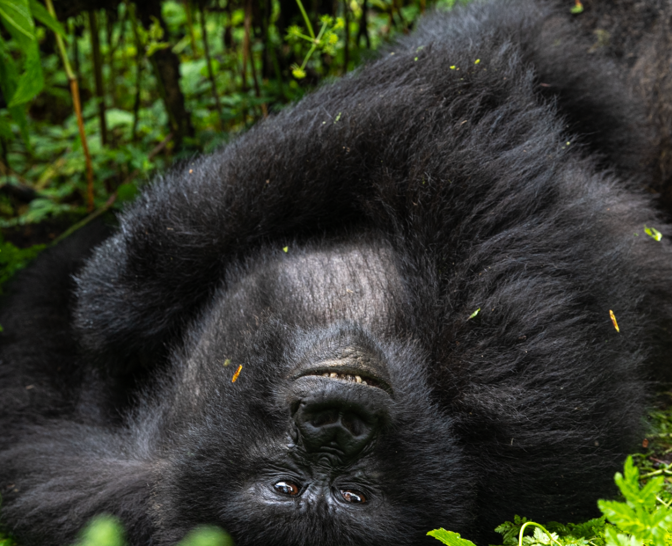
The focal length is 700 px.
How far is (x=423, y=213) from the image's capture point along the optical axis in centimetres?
223

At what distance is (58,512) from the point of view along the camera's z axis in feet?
7.45

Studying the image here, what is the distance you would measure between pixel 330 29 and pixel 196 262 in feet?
4.28

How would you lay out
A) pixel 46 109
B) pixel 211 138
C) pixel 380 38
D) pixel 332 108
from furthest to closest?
pixel 46 109 → pixel 380 38 → pixel 211 138 → pixel 332 108

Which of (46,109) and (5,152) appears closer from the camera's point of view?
(5,152)

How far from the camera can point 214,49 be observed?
16.1 feet

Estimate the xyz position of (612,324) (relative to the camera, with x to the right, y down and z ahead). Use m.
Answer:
(0.85, 0.16, 2.13)

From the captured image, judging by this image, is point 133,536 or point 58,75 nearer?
point 133,536

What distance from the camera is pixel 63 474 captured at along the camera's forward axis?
7.85 ft

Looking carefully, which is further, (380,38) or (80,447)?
(380,38)

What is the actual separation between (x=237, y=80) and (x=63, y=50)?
4.48 ft

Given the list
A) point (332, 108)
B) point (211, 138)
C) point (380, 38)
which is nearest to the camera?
point (332, 108)

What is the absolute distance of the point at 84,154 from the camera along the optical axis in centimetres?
357

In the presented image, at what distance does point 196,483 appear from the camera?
76.8 inches

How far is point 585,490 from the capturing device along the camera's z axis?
205cm

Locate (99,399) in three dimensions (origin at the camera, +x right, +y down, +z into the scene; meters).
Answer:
(-0.92, 0.49, 2.72)

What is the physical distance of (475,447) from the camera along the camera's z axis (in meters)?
2.01

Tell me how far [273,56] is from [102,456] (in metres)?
2.22

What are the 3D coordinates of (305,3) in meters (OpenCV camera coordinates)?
(-0.15, -1.37, 3.60)

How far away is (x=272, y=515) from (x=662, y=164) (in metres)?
2.26

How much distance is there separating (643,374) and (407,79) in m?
1.29

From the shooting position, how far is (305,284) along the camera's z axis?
7.32 ft

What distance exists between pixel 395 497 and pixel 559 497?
1.72 feet
